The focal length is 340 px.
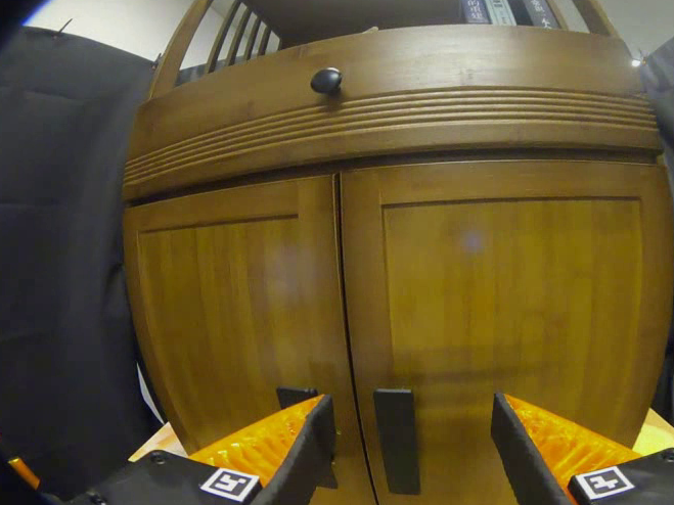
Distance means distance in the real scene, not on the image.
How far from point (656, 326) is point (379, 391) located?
0.784ft

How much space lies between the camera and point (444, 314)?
0.23m

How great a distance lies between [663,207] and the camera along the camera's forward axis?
158 mm

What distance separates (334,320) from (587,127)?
0.27 m

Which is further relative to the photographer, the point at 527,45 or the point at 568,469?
the point at 527,45

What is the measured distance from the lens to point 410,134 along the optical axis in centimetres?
23.2

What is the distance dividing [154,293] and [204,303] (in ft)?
0.26

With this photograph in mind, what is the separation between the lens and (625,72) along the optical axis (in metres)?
0.16

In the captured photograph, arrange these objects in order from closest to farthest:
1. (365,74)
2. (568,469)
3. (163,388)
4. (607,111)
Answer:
(568,469) < (607,111) < (365,74) < (163,388)

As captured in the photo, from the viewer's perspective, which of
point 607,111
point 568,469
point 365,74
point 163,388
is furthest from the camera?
point 163,388

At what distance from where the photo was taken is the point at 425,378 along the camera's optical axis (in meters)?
0.24

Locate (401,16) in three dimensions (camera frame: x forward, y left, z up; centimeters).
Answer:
(51.2, -9.3, 56.3)

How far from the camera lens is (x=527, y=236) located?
206mm

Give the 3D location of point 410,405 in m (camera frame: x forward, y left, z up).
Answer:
(0.221, -0.051, -0.132)

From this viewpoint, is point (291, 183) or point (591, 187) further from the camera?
point (291, 183)

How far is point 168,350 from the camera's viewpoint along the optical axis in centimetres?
32.7

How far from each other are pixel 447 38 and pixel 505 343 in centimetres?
30.1

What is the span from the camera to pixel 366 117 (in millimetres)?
244

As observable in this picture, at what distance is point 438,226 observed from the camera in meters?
0.23

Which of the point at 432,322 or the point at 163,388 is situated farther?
the point at 163,388

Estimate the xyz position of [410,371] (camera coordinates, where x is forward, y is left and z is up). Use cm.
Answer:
(24.3, -5.6, -10.9)

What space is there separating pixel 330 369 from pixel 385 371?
0.05m

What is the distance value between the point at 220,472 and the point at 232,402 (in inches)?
10.46
